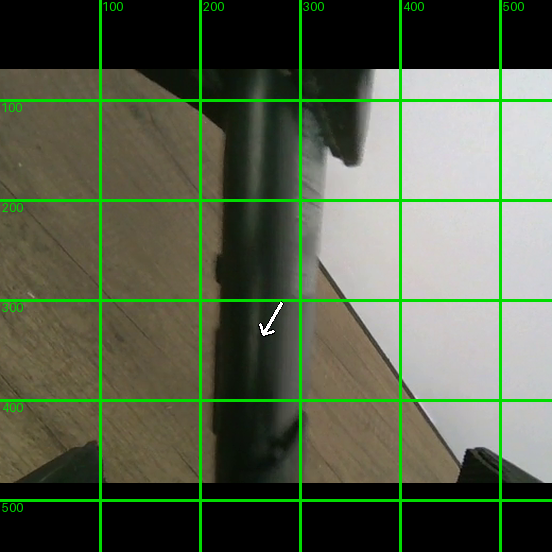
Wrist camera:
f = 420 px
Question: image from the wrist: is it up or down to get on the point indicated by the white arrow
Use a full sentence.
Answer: Judging by the wrist camera, the tool tip reaches alignment with the point indicated by the white arrow by moving up.

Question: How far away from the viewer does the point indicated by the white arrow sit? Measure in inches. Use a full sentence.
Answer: From where the picture was taken, the point indicated by the white arrow is about 2.8 inches away.

